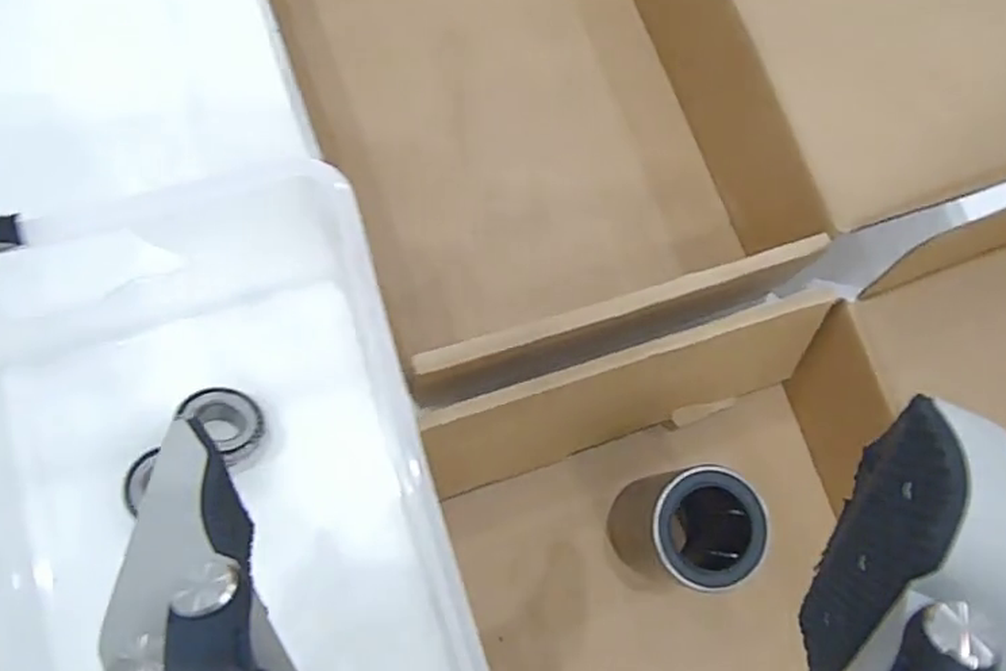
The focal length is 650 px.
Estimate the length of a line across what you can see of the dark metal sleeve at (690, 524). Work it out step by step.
Real span ≈ 4.7 cm
Endpoints: (671, 578), (711, 466)
Apparent span = √((711 - 671)² + (578 - 466)²) = 119 px
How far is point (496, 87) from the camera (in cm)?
35.4
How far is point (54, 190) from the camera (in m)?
0.320
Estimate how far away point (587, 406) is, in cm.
28.4
